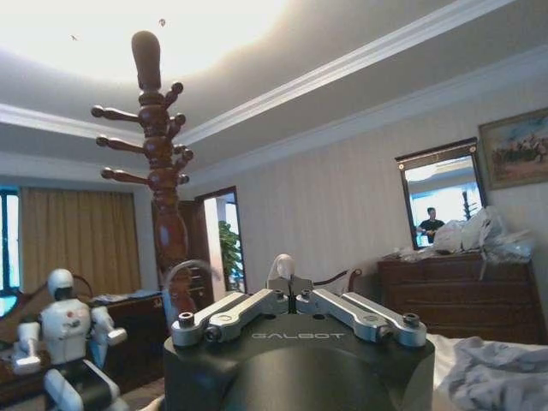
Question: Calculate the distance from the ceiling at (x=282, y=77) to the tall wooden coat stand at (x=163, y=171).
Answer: Between the ceiling at (x=282, y=77) and the tall wooden coat stand at (x=163, y=171), the distance is 2.37 m.

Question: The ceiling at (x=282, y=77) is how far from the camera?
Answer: The distance from the camera to the ceiling at (x=282, y=77) is 3.00 m.

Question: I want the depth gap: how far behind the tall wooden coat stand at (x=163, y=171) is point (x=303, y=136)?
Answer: With the tall wooden coat stand at (x=163, y=171) set to zero depth, point (x=303, y=136) sits at 3.29 m.

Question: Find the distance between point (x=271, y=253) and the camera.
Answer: From the lens, point (x=271, y=253) is about 4.47 m away.

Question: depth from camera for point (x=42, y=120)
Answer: Point (x=42, y=120) sits 3.17 m from the camera.

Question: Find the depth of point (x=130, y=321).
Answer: The depth of point (x=130, y=321) is 2.94 m.

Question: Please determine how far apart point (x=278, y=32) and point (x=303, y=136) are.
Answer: Point (x=278, y=32) and point (x=303, y=136) are 1.94 m apart.

